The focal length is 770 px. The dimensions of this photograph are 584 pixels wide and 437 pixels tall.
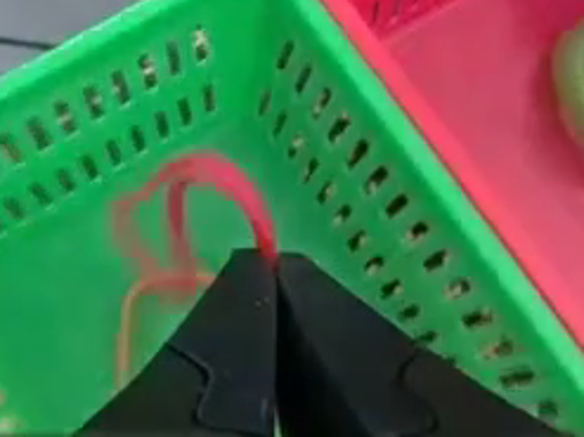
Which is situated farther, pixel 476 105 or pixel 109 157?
pixel 476 105

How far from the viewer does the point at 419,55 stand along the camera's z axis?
0.720 ft

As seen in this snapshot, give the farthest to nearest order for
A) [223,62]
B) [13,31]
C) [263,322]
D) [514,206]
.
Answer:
[13,31], [514,206], [223,62], [263,322]

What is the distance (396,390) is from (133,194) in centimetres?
14.5

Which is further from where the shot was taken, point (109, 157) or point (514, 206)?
point (514, 206)

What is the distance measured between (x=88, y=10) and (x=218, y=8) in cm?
118.6

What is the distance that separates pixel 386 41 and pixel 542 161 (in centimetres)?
5.4

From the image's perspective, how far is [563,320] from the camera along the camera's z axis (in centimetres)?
15.1

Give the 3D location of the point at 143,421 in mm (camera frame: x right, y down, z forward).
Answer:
(-12, 16, 62)

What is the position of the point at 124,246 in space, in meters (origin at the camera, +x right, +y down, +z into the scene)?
(-0.045, 0.007, 0.199)

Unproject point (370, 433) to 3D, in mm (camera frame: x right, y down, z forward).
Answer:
(6, 17, 63)

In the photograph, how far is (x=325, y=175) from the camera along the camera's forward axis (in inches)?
7.56

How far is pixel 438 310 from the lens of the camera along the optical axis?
178mm

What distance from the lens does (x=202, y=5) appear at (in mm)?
161

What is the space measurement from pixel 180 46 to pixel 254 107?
0.128ft

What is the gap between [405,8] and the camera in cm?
21.0

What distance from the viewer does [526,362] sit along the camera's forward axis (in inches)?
6.22

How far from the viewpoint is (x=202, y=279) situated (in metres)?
0.201

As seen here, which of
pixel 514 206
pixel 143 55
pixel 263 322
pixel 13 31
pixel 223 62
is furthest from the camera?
pixel 13 31

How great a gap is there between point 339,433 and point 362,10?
14.8cm

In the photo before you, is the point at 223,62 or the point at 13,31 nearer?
the point at 223,62

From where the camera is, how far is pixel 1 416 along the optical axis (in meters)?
0.179

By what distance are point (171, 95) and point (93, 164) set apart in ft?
0.092
